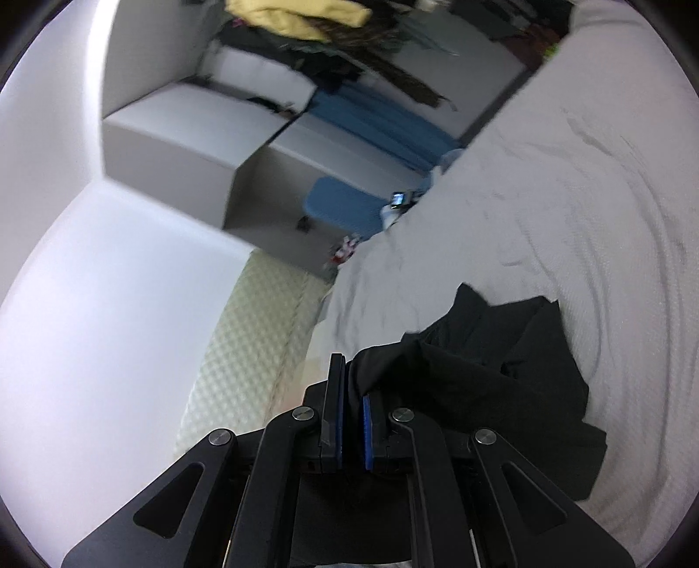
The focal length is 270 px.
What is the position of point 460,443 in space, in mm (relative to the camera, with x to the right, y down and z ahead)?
(35, 47, 68)

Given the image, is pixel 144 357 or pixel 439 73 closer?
pixel 144 357

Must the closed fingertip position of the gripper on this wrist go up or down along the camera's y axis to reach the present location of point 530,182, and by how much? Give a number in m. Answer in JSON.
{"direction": "up", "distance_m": 0.261}

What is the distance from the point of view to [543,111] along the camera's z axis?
0.409 meters

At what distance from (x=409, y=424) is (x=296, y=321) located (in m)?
1.323

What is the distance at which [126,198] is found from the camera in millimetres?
1250

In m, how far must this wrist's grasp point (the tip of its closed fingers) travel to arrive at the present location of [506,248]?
0.459

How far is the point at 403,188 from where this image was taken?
1.760 metres

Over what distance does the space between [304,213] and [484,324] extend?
152.8 cm

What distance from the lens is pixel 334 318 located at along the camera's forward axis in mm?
1025

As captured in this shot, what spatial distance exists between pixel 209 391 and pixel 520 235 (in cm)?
124.3

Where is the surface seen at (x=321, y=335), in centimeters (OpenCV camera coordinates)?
(-10.2, 17.8, 107.0)

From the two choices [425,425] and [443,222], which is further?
[443,222]

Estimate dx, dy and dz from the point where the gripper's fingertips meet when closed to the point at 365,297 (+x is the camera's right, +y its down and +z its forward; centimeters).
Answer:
(6.7, -1.5, 86.9)

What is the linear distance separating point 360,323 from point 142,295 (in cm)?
116.0

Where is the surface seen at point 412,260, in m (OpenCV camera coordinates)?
(0.198, -0.094, 0.794)

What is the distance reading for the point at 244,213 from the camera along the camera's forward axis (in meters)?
1.566

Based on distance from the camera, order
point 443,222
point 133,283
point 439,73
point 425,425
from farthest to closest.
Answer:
point 439,73, point 133,283, point 443,222, point 425,425

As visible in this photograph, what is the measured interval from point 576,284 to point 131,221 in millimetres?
1990

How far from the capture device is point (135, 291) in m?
1.118

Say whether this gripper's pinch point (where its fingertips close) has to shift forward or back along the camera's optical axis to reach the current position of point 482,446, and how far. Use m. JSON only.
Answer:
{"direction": "back", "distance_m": 0.068}

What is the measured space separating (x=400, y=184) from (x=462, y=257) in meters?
1.386

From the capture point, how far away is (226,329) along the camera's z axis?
1189 mm

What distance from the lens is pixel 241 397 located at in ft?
3.523

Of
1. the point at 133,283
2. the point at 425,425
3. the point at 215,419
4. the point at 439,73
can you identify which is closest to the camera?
the point at 425,425

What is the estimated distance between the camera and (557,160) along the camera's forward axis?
0.360 meters

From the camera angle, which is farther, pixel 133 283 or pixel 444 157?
pixel 444 157
